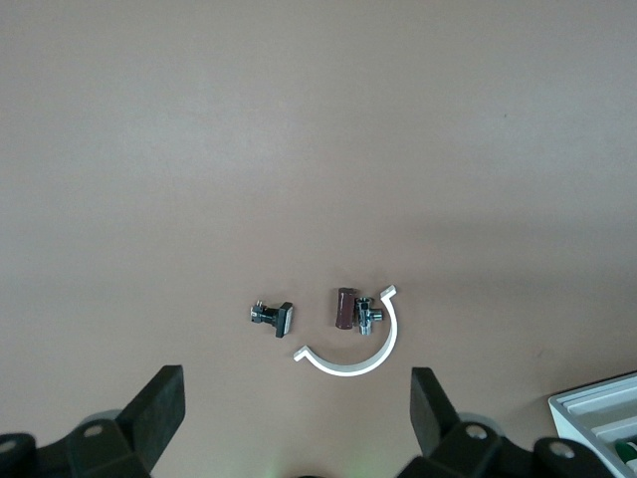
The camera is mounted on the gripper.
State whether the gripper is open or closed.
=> The gripper is open, with its two black fingers spread apart.
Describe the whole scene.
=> A plain beige-grey surface fills most of the view, with a few small items lying on it: a white curved strip, a dark brown piece, and some black or metallic fittings. Two black gripper fingers reach in from the bottom edge. Part of a white tray or bin with something green in it shows at the lower right.
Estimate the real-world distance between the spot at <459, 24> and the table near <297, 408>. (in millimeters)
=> 655
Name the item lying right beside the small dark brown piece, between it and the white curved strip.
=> A small metallic fitting
